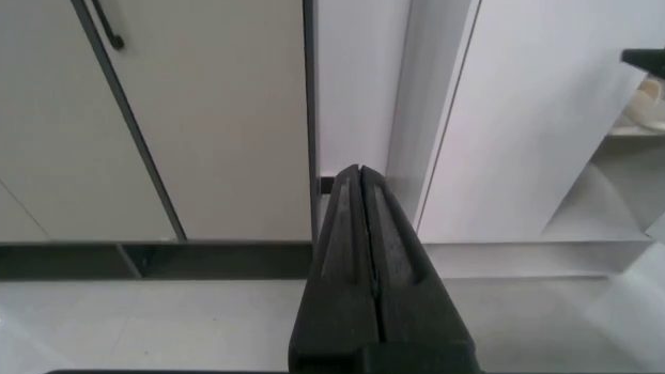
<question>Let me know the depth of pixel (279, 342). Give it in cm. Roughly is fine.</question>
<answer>It's about 71 centimeters away.</answer>
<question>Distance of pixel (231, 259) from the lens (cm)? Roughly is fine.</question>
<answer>Around 82 centimeters.</answer>
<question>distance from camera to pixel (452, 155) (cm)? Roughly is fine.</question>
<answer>Pixel (452, 155) sits about 57 centimeters away.</answer>
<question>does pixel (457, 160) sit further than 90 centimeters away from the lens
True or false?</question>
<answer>False.</answer>
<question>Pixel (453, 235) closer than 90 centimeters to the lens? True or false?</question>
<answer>True.</answer>
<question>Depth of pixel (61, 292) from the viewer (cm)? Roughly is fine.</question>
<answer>The camera is 78 centimeters from pixel (61, 292).</answer>
